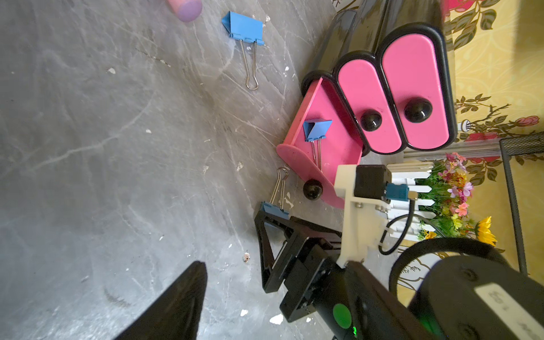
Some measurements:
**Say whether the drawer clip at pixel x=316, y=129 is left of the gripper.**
Nope

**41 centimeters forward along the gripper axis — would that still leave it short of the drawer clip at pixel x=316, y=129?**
Nope

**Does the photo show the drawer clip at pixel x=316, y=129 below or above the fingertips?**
Above

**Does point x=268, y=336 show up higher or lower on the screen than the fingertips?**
Lower

